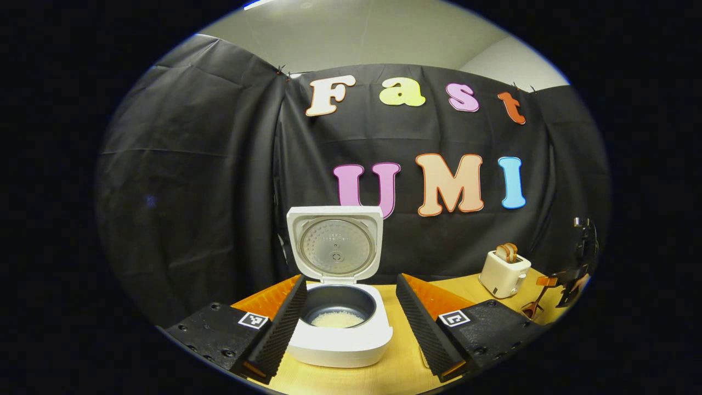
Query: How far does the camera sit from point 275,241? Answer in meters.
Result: 0.769
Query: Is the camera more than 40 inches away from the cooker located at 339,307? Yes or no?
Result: No.
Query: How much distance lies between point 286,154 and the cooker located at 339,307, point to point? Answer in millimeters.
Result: 743
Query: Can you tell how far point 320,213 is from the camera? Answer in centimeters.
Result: 39.1
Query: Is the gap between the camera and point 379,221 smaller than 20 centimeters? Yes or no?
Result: No.
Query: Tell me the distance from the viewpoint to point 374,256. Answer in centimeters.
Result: 43.2
